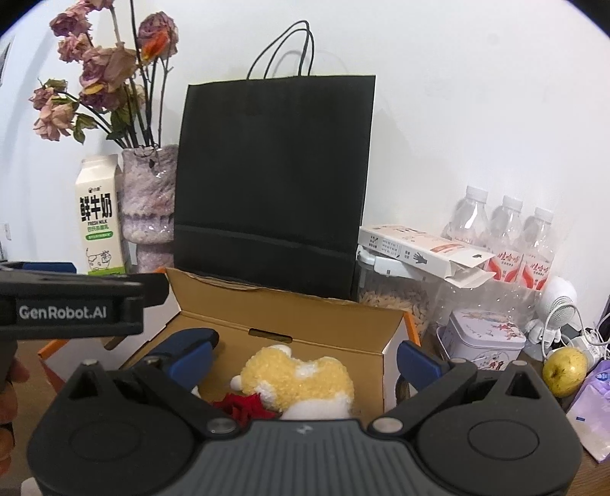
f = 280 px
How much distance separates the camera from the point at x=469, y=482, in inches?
around 1.4 in
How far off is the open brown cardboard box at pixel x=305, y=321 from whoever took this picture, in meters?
around 0.344 m
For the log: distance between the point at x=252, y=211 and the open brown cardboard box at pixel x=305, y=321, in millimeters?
around 147 mm
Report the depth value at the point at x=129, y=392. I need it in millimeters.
around 71 mm
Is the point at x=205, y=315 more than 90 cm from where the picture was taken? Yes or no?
no
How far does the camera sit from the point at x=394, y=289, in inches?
around 12.9 in
